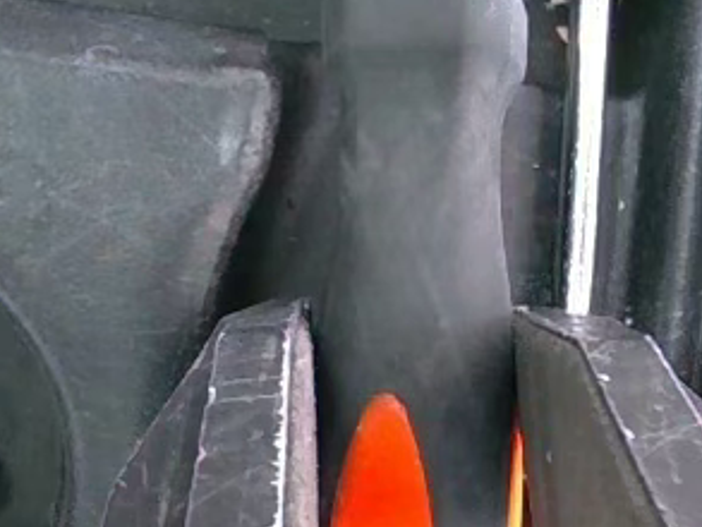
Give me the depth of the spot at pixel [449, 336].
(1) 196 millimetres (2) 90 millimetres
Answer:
(2)
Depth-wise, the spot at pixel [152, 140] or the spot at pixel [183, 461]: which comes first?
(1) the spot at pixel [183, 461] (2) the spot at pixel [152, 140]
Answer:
(1)
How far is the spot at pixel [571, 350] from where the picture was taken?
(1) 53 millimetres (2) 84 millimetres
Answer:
(2)
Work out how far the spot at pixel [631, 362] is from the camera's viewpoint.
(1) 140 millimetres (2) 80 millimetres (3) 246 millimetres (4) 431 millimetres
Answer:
(2)
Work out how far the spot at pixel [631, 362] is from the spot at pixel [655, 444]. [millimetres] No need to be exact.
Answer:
13 millimetres
